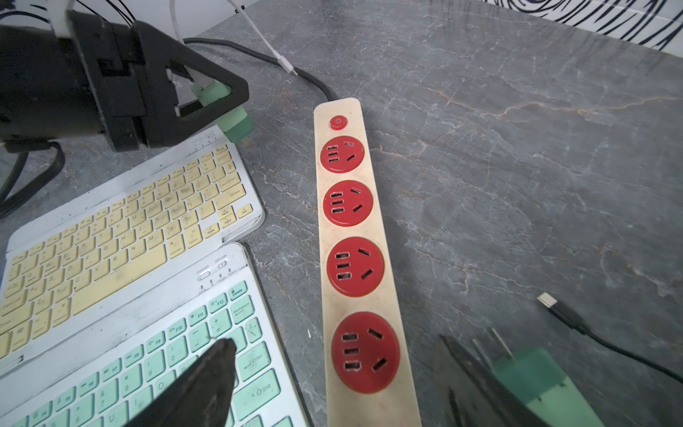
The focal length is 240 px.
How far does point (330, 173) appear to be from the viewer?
0.628 feet

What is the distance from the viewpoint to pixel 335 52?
324 millimetres

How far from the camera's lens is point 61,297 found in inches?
8.24

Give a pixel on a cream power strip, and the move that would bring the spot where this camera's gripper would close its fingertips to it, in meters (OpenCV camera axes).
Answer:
[350,240], offset (0.010, -0.033, 0.064)

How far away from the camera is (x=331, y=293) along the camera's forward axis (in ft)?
0.485

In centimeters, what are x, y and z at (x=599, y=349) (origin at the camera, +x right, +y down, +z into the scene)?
(15.3, 7.4, 13.8)

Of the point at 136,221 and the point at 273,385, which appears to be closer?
the point at 273,385

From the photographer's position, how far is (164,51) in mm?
153

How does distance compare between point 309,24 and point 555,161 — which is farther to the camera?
point 309,24

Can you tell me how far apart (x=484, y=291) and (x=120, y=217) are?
1.096 ft

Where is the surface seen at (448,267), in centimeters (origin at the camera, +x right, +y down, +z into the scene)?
(8.2, 3.7, 17.1)

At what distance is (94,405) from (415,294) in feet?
0.762

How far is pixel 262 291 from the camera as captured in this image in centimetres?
18.6

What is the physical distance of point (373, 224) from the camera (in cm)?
16.5

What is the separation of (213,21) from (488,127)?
541 millimetres

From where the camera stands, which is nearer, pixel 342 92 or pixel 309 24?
pixel 342 92

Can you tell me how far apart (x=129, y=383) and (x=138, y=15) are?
533 mm

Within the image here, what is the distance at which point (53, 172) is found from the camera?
0.296 m
